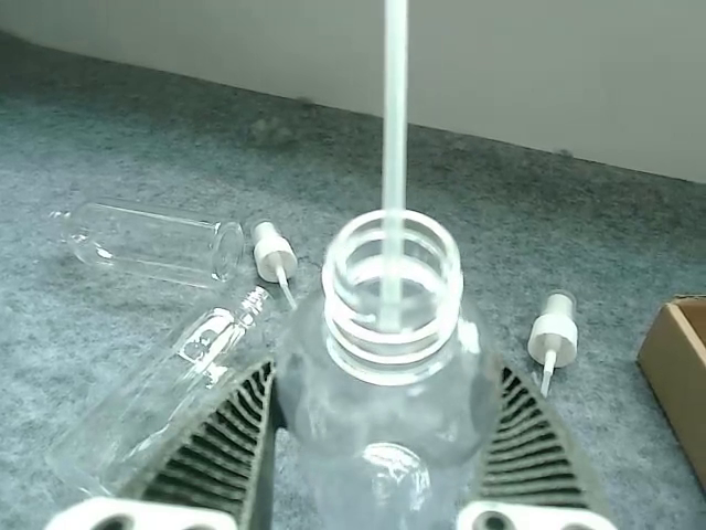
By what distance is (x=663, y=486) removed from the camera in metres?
0.21

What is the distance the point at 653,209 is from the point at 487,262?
15.2 centimetres

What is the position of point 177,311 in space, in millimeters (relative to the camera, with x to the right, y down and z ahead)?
(-105, 25, 276)

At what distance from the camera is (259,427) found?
0.10 m

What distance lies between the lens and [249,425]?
9.9 centimetres

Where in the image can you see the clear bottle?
(388,320)

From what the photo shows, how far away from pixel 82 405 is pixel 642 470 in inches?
9.92

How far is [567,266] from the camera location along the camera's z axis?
31.8cm

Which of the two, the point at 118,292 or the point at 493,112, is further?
the point at 493,112

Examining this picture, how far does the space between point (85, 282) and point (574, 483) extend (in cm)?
28.8

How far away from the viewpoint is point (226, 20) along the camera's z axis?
18.71 inches

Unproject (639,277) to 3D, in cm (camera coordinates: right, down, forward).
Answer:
(17.1, 0.7, 31.3)

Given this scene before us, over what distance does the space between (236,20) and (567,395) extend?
1.420ft

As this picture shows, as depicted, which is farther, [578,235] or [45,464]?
[578,235]

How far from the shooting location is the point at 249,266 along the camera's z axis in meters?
0.31

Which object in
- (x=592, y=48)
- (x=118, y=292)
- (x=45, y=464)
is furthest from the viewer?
(x=592, y=48)

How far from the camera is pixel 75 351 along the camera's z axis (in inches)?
9.95

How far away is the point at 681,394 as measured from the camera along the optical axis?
0.733ft
